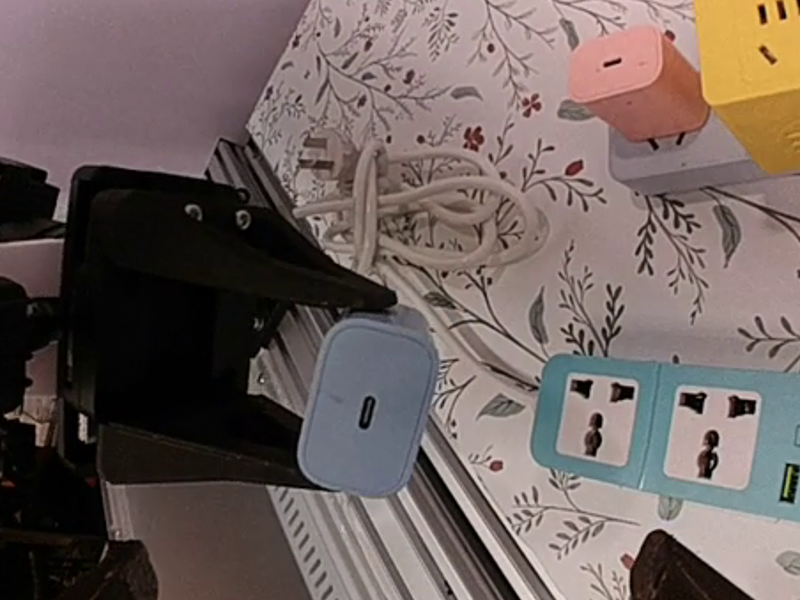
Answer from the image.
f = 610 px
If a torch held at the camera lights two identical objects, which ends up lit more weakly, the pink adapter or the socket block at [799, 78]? the pink adapter
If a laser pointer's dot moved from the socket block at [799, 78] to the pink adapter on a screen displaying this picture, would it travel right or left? left
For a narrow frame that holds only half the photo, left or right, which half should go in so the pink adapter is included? right
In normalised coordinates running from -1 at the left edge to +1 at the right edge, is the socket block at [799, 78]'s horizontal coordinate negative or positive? positive
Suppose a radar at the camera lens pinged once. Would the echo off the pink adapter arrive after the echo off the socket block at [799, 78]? yes
